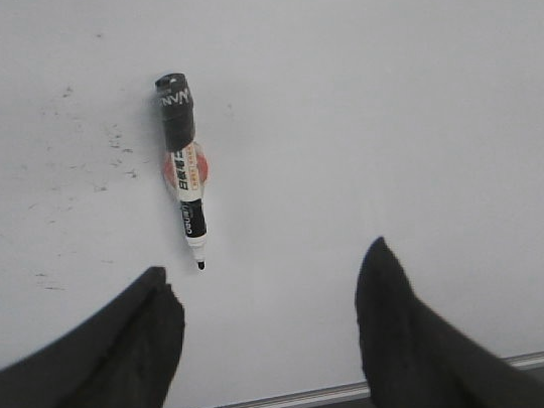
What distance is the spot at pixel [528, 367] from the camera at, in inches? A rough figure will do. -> 18 inches
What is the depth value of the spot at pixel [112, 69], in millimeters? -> 305 millimeters
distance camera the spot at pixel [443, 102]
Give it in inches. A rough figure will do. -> 14 inches
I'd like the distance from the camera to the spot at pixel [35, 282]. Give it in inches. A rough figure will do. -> 14 inches
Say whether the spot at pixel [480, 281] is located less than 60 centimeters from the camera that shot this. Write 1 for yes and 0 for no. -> 1
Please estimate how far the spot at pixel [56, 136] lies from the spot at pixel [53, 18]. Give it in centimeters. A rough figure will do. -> 7 centimeters
